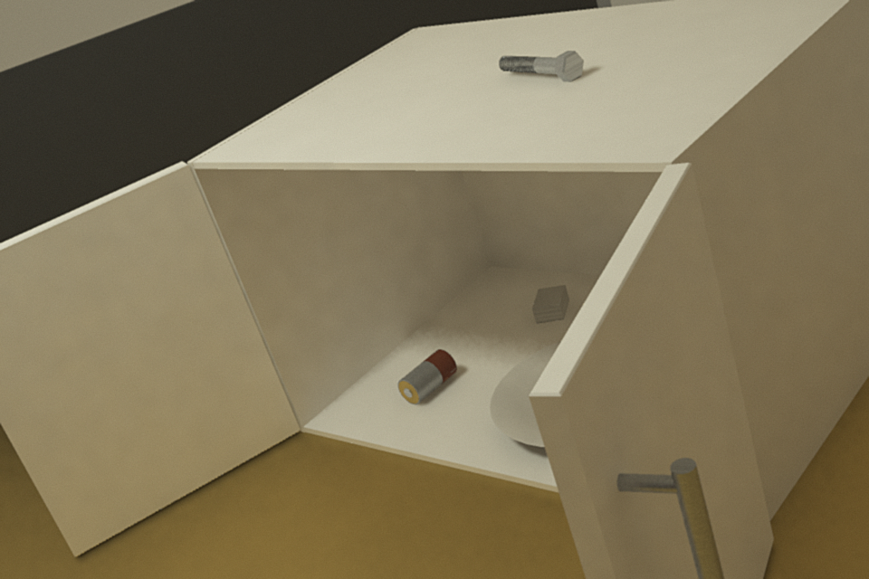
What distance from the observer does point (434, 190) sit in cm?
111.5

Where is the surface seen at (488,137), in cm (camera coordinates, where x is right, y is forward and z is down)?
(3.5, 74.1, -9.8)

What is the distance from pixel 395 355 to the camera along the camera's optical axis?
108.0 cm

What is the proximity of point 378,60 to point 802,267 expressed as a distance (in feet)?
1.450

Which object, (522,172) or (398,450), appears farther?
(522,172)

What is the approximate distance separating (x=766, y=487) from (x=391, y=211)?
0.472m

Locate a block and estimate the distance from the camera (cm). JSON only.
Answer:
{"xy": [550, 304], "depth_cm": 103.9}

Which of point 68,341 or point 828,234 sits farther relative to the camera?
point 68,341

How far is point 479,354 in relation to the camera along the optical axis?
3.389ft

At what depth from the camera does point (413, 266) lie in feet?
3.614

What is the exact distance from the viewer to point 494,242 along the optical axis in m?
1.167

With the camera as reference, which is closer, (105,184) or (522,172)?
(522,172)

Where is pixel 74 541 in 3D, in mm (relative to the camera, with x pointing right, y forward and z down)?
(-296, 938, 207)

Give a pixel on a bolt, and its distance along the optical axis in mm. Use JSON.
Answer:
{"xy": [558, 66], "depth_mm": 790}

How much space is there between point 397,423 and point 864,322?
381mm

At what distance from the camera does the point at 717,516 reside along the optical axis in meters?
0.616

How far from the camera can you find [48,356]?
2.918 feet

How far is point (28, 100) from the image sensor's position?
1406 mm

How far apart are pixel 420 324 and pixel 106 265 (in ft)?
1.094
